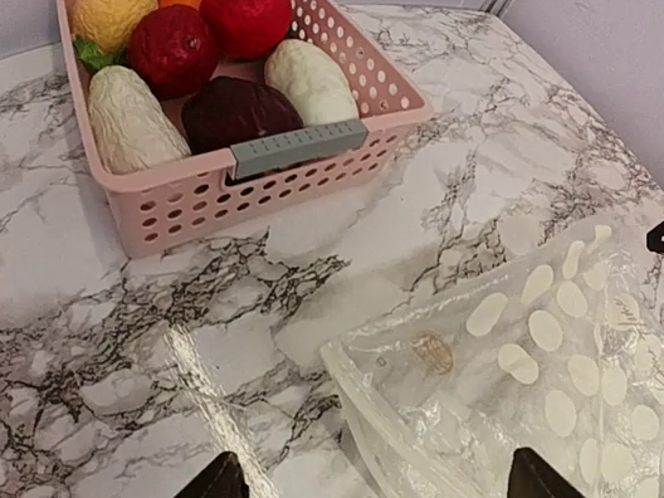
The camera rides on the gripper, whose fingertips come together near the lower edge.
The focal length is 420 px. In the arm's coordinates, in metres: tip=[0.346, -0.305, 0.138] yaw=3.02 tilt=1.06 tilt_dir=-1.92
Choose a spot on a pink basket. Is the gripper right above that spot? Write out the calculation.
Pink basket: pixel (172, 204)
Going straight down, the gripper lands at: (285, 486)
Offset right in the picture ≈ -0.079 m
Offset up in the picture ≈ 0.127 m
Picture right, in the arm's axes = (cos(yaw), sin(yaw)) = (cos(3.02), sin(3.02)) = (-0.993, 0.121)
Picture up, in the arm's axes = (-sin(yaw), cos(yaw)) = (-0.121, -0.993)
Move = offset right × picture right + offset up × picture up = -0.079 × (-0.993, 0.121) + 0.127 × (-0.121, -0.993) = (0.063, -0.136) m
Goal = tip + move = (0.346, -0.305) + (0.063, -0.136) = (0.409, -0.441) m
Distance to move = √(0.063² + (-0.136)²) = 0.150 m
Lined up (within 0.02 m)? 0.150 ≥ 0.02, so no
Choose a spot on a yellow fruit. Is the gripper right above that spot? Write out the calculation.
Yellow fruit: pixel (115, 0)
Going straight down, the gripper lands at: (285, 486)
Offset right in the picture ≈ -0.185 m
Offset up in the picture ≈ 0.290 m
Picture right, in the arm's axes = (cos(yaw), sin(yaw)) = (cos(3.02), sin(3.02)) = (-0.993, 0.121)
Picture up, in the arm's axes = (-sin(yaw), cos(yaw)) = (-0.121, -0.993)
Move = offset right × picture right + offset up × picture up = -0.185 × (-0.993, 0.121) + 0.290 × (-0.121, -0.993) = (0.149, -0.310) m
Goal = tip + move = (0.346, -0.305) + (0.149, -0.310) = (0.495, -0.615) m
Distance to move = √(0.149² + (-0.310)²) = 0.344 m
Lined up (within 0.02 m)? 0.344 ≥ 0.02, so no
